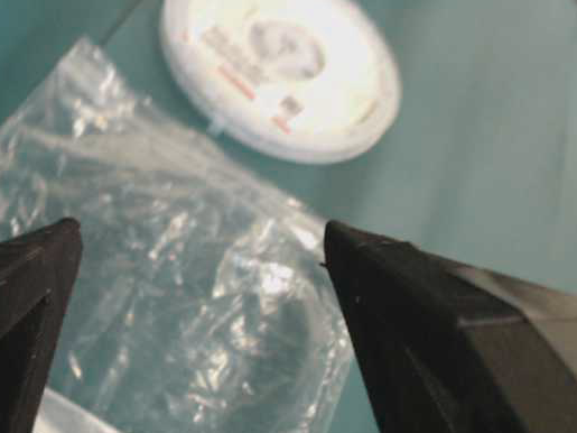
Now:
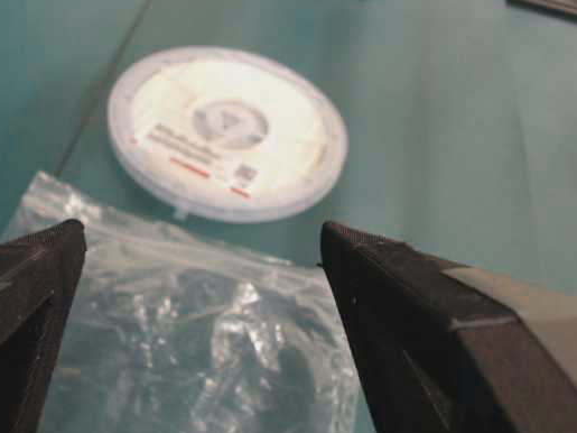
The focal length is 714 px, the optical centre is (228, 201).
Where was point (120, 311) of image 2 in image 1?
[135, 213]
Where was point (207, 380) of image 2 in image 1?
[206, 309]
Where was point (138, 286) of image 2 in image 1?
[157, 192]
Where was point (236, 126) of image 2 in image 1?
[293, 53]
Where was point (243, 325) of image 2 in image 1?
[253, 262]
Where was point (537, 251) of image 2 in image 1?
[549, 270]
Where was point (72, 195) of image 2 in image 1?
[110, 75]
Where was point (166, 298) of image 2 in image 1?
[182, 213]
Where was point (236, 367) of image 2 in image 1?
[238, 303]
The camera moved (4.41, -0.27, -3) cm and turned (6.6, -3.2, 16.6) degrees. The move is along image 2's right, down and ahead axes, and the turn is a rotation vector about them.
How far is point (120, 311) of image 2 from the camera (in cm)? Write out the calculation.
Match in image 1: (135, 213)
Lens distortion: small
With the camera's turn undone = (135, 213) rotated by (-6.6, 3.2, -16.6) degrees = (193, 315)
Shift in x = 193 − 120 = 73 px
Pixels from centre = 193 − 228 = -35 px
Depth = (focal length × move right − pixels from centre × move ahead) ÷ shift = (714 × 4.41 − (-35) × (-3)) ÷ 73 = (3148.74 − 105) ÷ 73 = 3043.74 ÷ 73 = 41.7 cm
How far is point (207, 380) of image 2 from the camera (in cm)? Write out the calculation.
Match in image 1: (206, 309)
Lens distortion: small
With the camera's turn undone = (206, 309) rotated by (-6.6, 3.2, -16.6) degrees = (290, 390)
Shift in x = 290 − 207 = 83 px
Pixels from centre = 290 − 228 = 62 px
Depth = (focal length × move right − pixels from centre × move ahead) ÷ shift = (714 × 4.41 − 62 × (-3)) ÷ 83 = (3148.74 − (-186)) ÷ 83 = 3334.74 ÷ 83 = 40.2 cm
